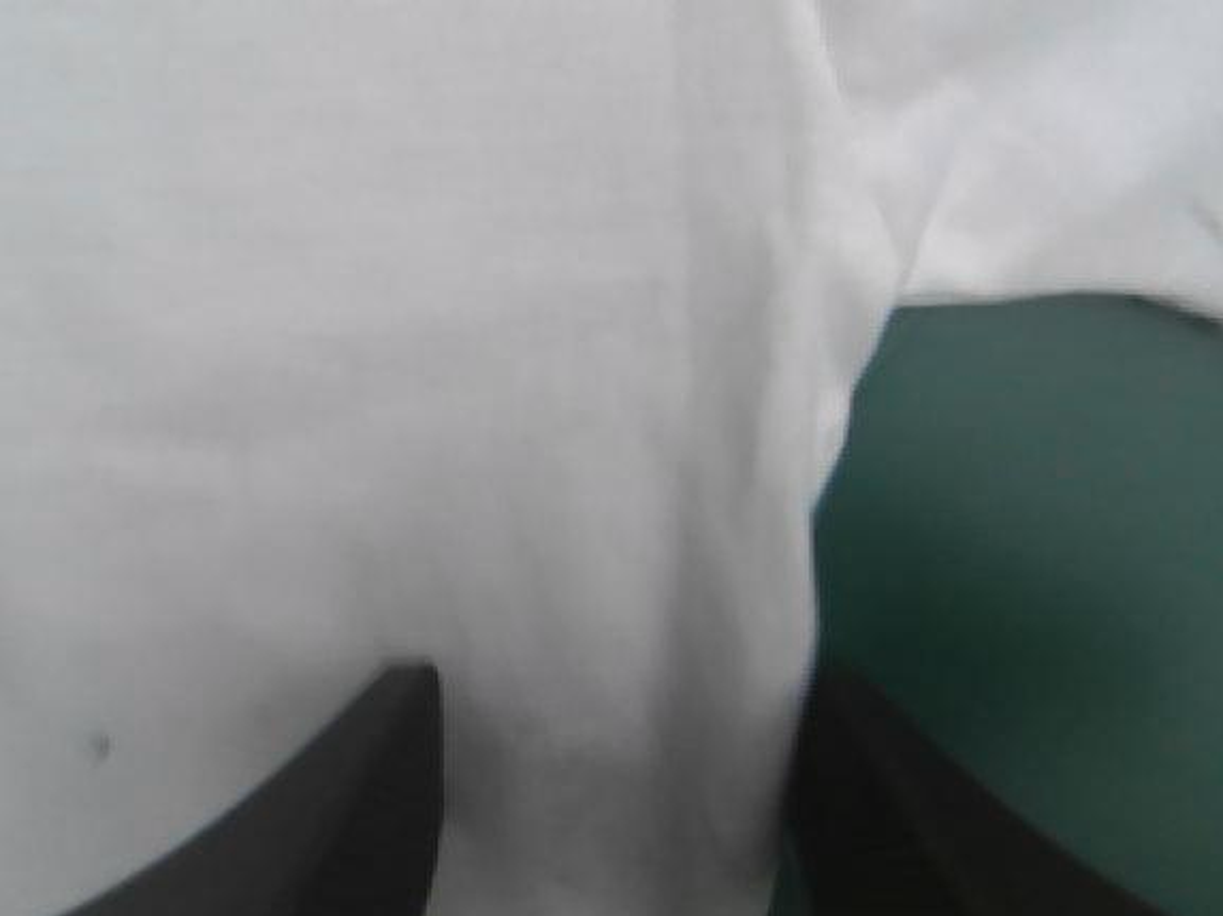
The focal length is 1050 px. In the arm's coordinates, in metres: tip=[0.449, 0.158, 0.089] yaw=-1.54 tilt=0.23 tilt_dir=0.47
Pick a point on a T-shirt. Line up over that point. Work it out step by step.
T-shirt: pixel (359, 385)
Where the gripper would land: (625, 723)
Offset right in the image ≈ -0.032 m
Offset up in the image ≈ 0.040 m
Image right, in the arm's axes = (cos(yaw), sin(yaw)) = (cos(-1.54), sin(-1.54)) = (0.031, -1.000)
Image up, in the arm's axes = (-sin(yaw), cos(yaw)) = (1.000, 0.031)
Move = offset right × image right + offset up × image up = -0.032 × (0.031, -1.000) + 0.040 × (1.000, 0.031) = (0.039, 0.033) m
Target = tip + move = (0.449, 0.158) + (0.039, 0.033) = (0.488, 0.191) m
Distance to move = √(0.039² + 0.033²) = 0.051 m
Lined up before moving (within 0.02 m)? 0.051 ≥ 0.02, so no
